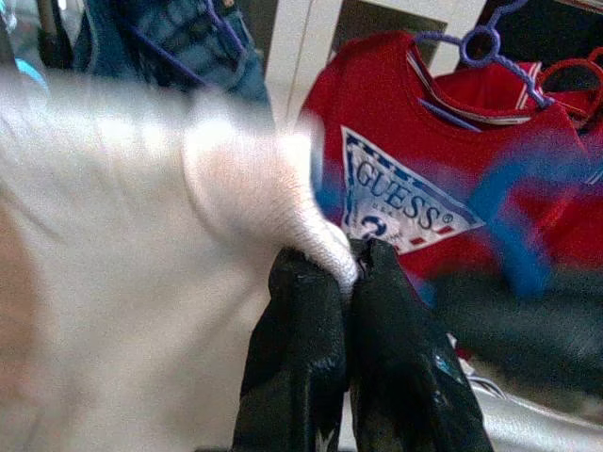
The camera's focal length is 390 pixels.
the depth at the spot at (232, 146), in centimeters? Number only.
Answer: 8.5
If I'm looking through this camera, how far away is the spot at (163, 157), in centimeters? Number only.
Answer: 9.6
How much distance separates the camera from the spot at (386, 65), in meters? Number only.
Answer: 0.463
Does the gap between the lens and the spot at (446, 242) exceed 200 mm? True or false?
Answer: true
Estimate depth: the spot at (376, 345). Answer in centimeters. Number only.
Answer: 6.4
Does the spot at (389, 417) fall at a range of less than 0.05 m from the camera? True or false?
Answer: false
